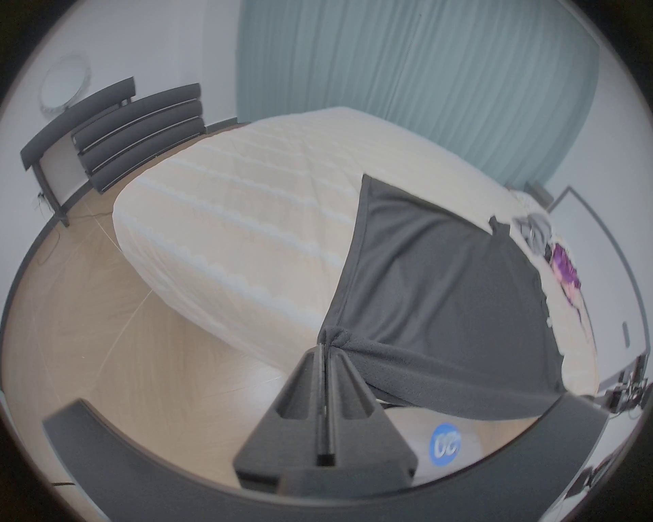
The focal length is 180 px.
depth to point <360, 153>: 433 millimetres.
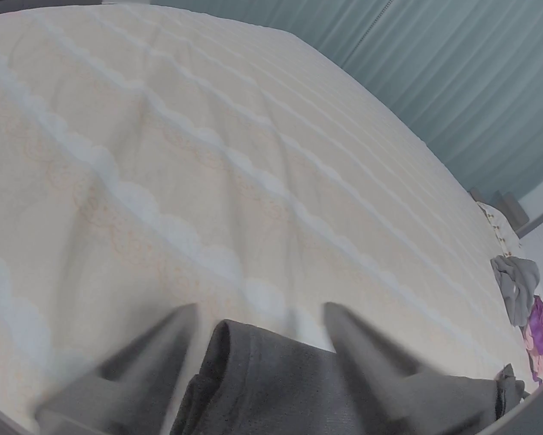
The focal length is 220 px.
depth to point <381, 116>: 650 millimetres.
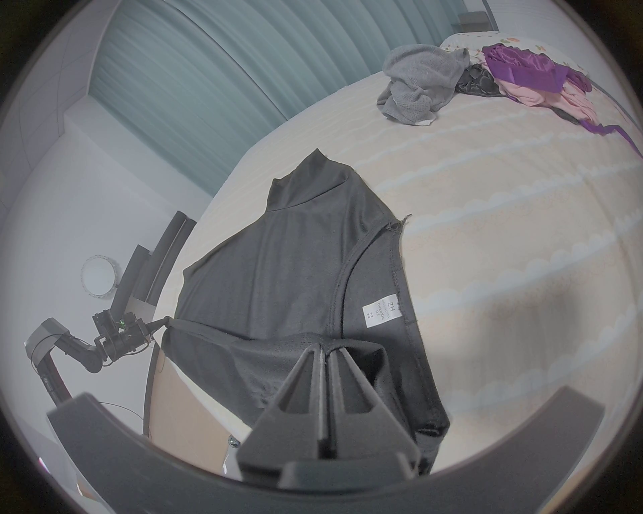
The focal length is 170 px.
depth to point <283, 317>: 187 millimetres.
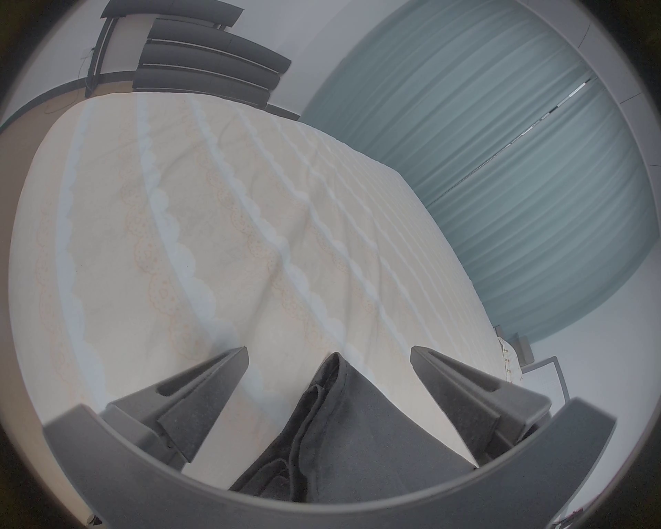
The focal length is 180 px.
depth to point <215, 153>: 155 millimetres.
